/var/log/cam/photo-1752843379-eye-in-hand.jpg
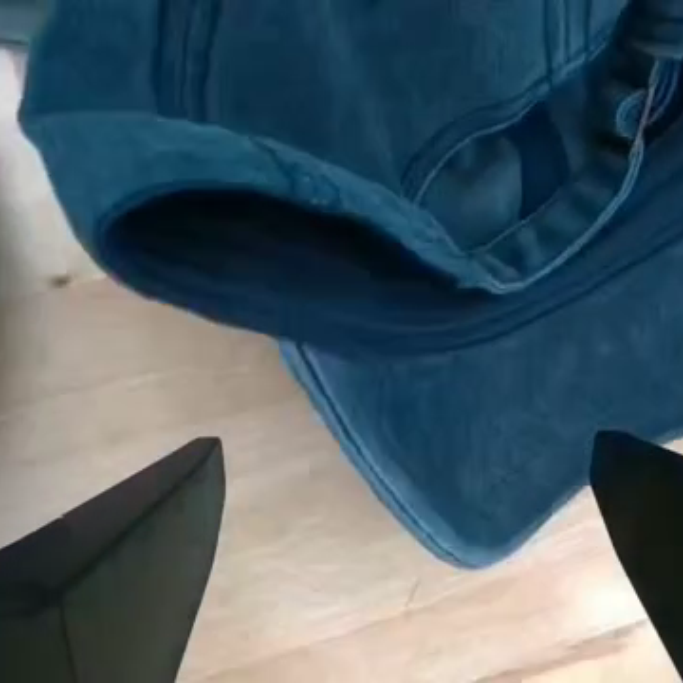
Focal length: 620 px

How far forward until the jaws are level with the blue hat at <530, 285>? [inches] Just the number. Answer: 2.6
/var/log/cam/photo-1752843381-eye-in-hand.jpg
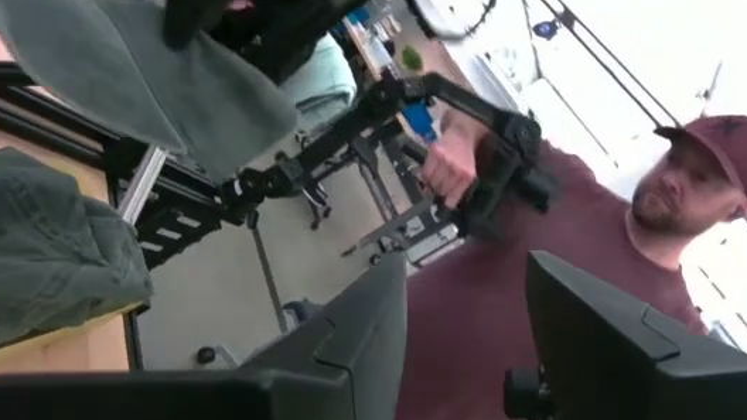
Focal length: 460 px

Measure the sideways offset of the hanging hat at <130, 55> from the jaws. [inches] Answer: 7.6 left
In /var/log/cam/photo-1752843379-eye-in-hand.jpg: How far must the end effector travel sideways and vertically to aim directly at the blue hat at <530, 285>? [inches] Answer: 1.6 right, then 0.6 up
